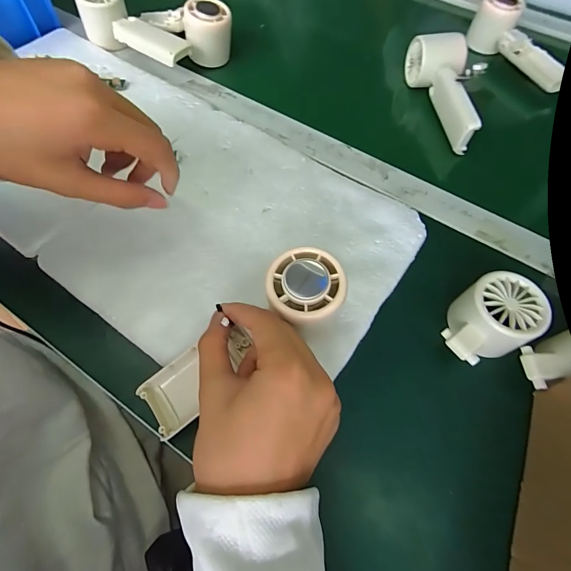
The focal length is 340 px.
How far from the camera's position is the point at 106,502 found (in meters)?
0.300

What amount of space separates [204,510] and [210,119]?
371mm

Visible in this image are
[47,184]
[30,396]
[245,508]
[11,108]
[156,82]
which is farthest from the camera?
[156,82]

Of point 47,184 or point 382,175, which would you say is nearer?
point 47,184

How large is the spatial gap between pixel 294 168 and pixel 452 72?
214 mm

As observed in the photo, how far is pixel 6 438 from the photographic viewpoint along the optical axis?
25.4 centimetres

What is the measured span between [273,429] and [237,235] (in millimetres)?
184

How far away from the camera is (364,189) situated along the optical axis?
0.349 metres

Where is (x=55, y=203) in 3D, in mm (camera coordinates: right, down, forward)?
(-213, -76, 318)

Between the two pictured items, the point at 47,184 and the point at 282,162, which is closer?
the point at 47,184

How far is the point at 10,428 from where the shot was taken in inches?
10.09

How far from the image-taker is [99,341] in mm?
380

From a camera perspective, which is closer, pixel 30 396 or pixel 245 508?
pixel 245 508

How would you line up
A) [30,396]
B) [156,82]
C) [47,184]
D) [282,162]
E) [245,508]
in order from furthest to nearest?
[156,82]
[282,162]
[30,396]
[47,184]
[245,508]

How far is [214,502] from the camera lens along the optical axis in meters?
0.164

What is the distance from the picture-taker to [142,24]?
42.7 centimetres

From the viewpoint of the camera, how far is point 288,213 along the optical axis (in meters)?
0.326

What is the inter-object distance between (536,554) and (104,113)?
1.158ft

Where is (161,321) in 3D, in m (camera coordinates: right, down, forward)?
(-0.101, 0.029, 0.277)

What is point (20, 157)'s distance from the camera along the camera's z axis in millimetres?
201

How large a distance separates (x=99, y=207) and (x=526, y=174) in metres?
0.878

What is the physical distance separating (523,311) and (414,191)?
0.532ft

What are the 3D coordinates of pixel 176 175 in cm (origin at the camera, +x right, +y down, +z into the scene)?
(-8.1, -8.2, 25.5)
